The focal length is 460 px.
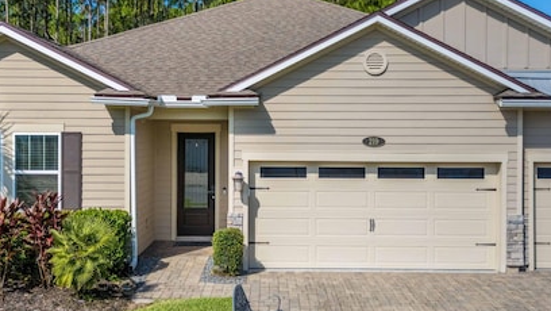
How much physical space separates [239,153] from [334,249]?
2644mm

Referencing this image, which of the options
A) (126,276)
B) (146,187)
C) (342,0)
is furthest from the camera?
(342,0)

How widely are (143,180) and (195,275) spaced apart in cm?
244

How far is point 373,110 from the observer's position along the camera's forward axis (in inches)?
350

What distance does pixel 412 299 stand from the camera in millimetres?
7521

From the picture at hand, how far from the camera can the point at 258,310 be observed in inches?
276

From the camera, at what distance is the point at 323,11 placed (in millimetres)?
14066

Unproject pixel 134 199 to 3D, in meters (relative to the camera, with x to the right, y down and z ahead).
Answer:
(-2.75, 0.85, 9.03)

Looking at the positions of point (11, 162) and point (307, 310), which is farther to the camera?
point (11, 162)

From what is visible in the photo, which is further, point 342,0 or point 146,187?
point 342,0

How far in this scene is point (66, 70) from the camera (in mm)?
8789

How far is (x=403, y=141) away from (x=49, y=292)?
22.1 feet

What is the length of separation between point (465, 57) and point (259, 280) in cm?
558

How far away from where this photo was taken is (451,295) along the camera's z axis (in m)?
7.73

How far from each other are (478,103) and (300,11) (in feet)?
22.9

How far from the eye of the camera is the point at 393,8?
9980 mm

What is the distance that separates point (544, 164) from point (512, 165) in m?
0.70

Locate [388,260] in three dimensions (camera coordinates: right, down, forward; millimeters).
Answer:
(2208, 2043, 9081)

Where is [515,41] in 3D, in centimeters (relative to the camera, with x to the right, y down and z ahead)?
(518, -247, 990)

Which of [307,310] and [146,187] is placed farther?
[146,187]

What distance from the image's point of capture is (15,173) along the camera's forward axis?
8.79 metres

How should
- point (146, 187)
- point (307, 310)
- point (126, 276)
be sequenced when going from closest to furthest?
1. point (307, 310)
2. point (126, 276)
3. point (146, 187)

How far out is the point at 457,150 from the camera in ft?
29.3
